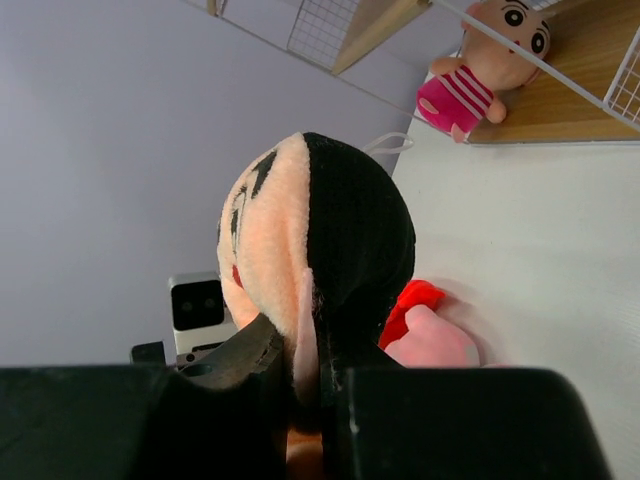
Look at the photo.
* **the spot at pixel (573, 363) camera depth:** 348 millimeters
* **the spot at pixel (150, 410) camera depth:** 32 millimeters
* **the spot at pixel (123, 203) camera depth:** 770 millimeters
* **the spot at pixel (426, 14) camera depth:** 689 millimeters
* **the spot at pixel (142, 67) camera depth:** 751 millimeters
